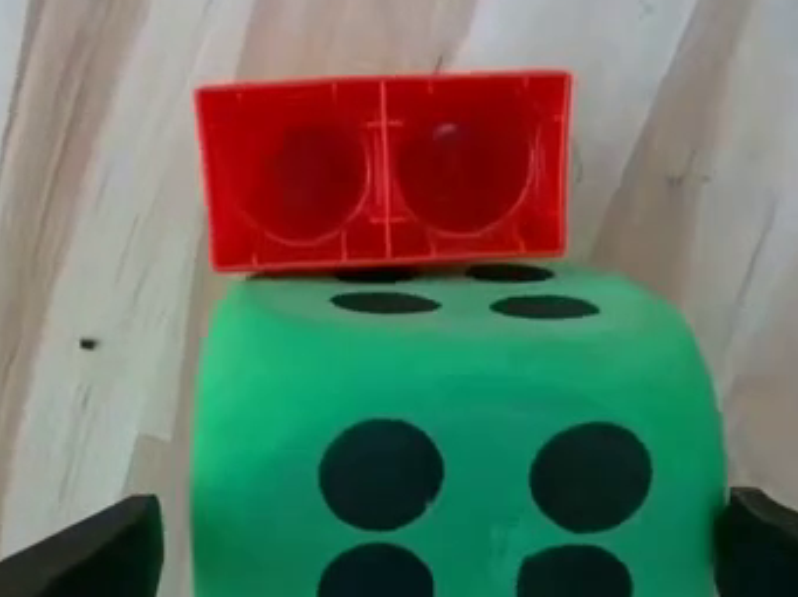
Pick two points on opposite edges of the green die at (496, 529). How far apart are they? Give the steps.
True span ≈ 7.1 cm
Opposite edges: (193, 542), (715, 520)
Span in pixels = √((715 − 193)² + (542 − 520)²) = 522 px
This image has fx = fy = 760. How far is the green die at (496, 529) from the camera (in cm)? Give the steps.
Depth = focal length × true span / span in pixels = 760 × 7.1 / 522 = 10.3 cm
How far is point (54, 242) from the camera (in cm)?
16.9
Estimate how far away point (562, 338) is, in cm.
9.9
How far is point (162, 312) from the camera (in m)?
0.17
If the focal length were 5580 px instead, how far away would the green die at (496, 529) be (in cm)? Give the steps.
Depth = focal length × true span / span in pixels = 5580 × 7.1 / 522 = 75.9 cm
